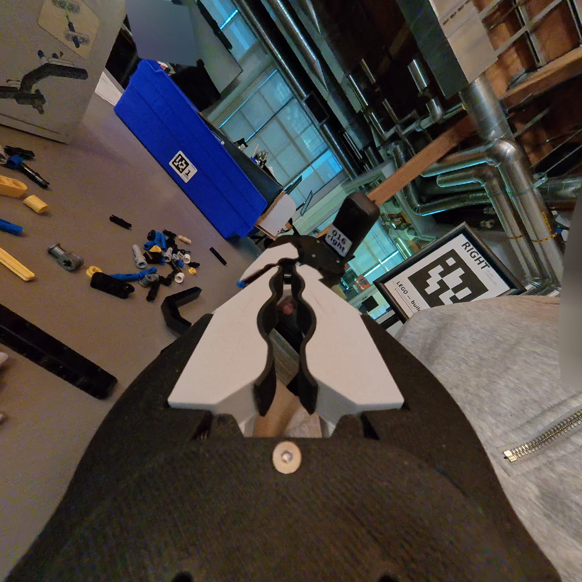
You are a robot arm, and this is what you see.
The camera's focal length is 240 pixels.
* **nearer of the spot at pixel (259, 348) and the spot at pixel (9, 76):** the spot at pixel (259, 348)
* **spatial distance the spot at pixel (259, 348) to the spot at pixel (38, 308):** 11.6 cm
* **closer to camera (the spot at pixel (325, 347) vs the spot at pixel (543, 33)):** the spot at pixel (325, 347)
